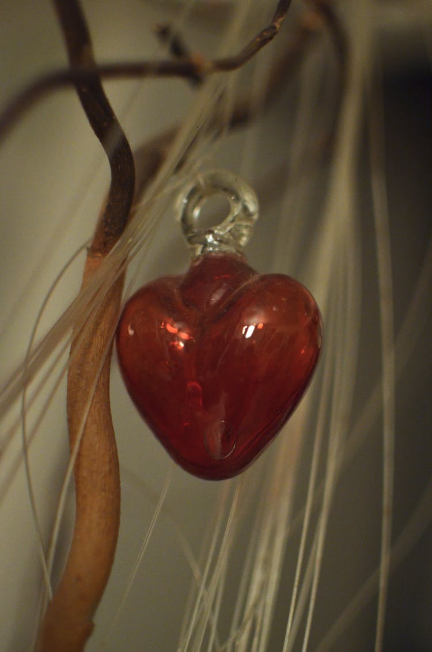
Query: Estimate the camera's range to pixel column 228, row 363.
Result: approximately 0.191 metres
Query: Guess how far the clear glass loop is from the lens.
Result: approximately 0.213 metres
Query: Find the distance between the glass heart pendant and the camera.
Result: approximately 0.192 metres
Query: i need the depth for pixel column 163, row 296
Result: approximately 0.199 metres
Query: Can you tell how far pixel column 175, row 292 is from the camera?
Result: approximately 0.201 metres
